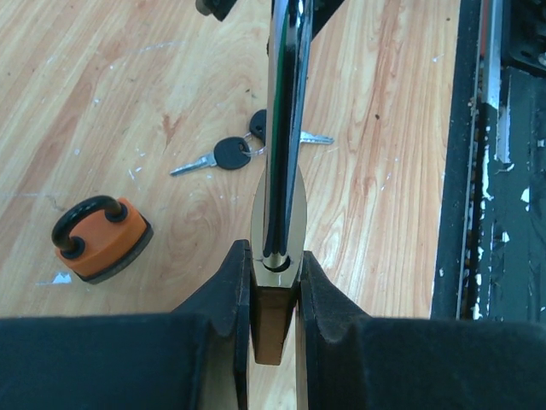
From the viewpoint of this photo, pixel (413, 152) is 27.9 cm away.
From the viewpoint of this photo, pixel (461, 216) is 27.7 cm away.
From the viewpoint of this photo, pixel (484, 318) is 24.3 cm away.
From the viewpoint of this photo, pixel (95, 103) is 25.2 cm away.
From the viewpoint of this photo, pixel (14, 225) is 21.7 cm away.
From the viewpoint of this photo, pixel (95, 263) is 18.7 cm away.
